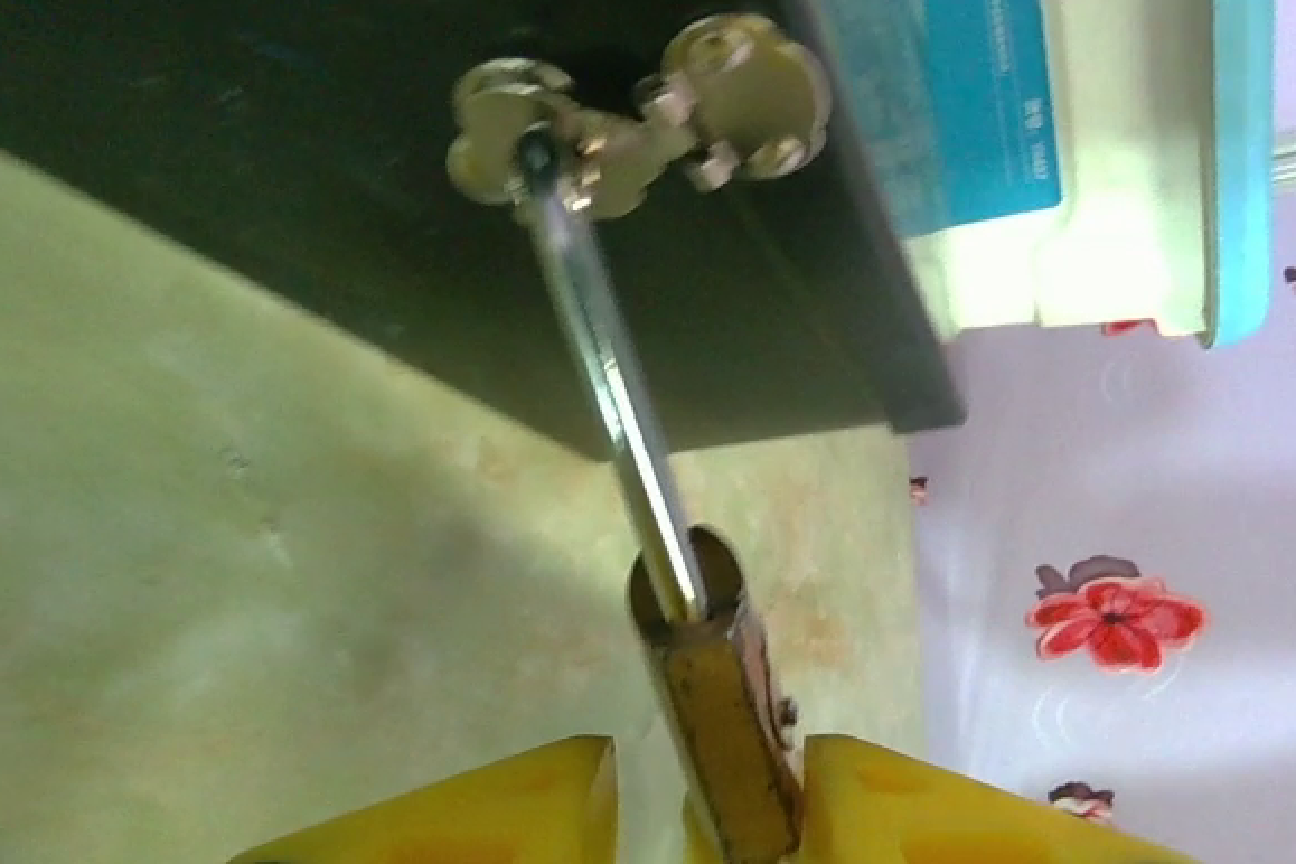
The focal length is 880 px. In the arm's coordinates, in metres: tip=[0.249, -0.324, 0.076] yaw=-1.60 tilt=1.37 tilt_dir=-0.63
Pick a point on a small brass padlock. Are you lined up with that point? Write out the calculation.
Small brass padlock: pixel (717, 733)
Going straight down, the gripper lands at: (265, 738)
Error right in the picture ≈ -0.010 m, ignoring height (the point only appears right of the landing spot because of the viewpoint)
Error up in the picture ≈ -0.002 m
Picture right, in the arm's axes = (cos(yaw), sin(yaw)) = (cos(-1.60), sin(-1.60)) = (-0.029, -1.000)
Picture up, in the arm's axes = (-sin(yaw), cos(yaw)) = (1.000, -0.029)
Move = error right · picture right + error up · picture up = -0.010 · (-0.029, -1.000) + (-0.002) · (1.000, -0.029) = (-0.002, 0.010) m
Target = tip + move = (0.249, -0.324) + (-0.002, 0.010) = (0.247, -0.314) m
Distance to move = √((-0.002)² + 0.010²) = 0.010 m
Lined up (within 0.02 m)? 0.010 < 0.02, so yes
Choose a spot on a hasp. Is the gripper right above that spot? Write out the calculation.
Hasp: pixel (630, 128)
Going straight down, the gripper lands at: (265, 738)
Error right in the picture ≈ -0.038 m, ignoring height (the point only appears right of the landing spot because of the viewpoint)
Error up in the picture ≈ 0.047 m
Picture right, in the arm's axes = (cos(yaw), sin(yaw)) = (cos(-1.60), sin(-1.60)) = (-0.029, -1.000)
Picture up, in the arm's axes = (-sin(yaw), cos(yaw)) = (1.000, -0.029)
Move = error right · picture right + error up · picture up = -0.038 · (-0.029, -1.000) + 0.047 · (1.000, -0.029) = (0.048, 0.037) m
Target = tip + move = (0.249, -0.324) + (0.048, 0.037) = (0.297, -0.287) m
Distance to move = √(0.048² + 0.037²) = 0.061 m
Lined up (within 0.02 m)? 0.061 ≥ 0.02, so no
